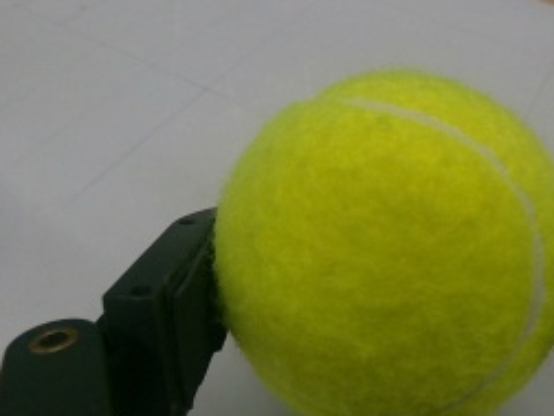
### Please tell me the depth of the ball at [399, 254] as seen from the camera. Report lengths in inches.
2.0 inches

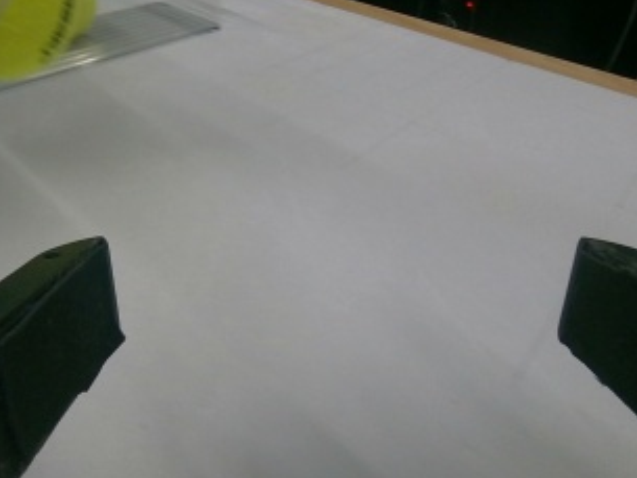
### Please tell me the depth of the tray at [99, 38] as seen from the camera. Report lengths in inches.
13.8 inches

